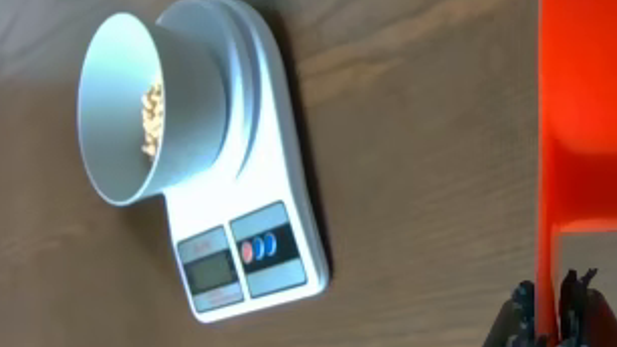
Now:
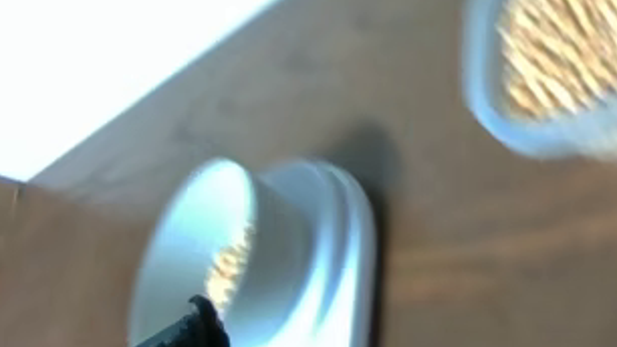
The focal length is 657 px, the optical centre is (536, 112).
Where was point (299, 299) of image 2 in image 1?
[230, 119]
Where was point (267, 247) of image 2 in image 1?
[181, 80]
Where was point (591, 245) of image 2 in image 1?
[459, 20]
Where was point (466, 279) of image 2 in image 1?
[365, 70]
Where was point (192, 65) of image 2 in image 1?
out of view
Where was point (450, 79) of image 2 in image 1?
out of view
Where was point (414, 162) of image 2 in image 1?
out of view
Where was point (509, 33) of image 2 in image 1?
out of view
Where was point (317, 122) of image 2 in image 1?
out of view
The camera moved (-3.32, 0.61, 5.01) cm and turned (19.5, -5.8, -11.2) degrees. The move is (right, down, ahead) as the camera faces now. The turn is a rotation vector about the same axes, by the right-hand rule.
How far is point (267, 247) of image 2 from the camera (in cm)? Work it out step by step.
Match in image 1: (181, 80)
Lens distortion: small
Without the rotation = (181, 80) rotated by (-19.5, 5.8, 11.2) degrees = (246, 242)
Shift in x = 246 - 267 = -21 px
Pixels from centre = 246 - 536 = -290 px
Depth = (focal length * move right - pixels from centre * move ahead) / shift = (657 * (-3.32) - (-290) * 5.01) / (-21) = (-2181.24 - (-1452.9)) / (-21) = -728.34 / (-21) = 34.7 cm
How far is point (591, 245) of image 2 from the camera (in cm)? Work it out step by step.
Match in image 1: (459, 20)
Lens distortion: small
Without the rotation = (459, 20) rotated by (-19.5, 5.8, 11.2) degrees = (523, 238)
Shift in x = 523 - 591 = -68 px
Pixels from centre = 523 - 536 = -13 px
Depth = (focal length * move right - pixels from centre * move ahead) / shift = (657 * (-3.32) - (-13) * 5.01) / (-68) = (-2181.24 - (-65.13)) / (-68) = -2116.11 / (-68) = 31.1 cm
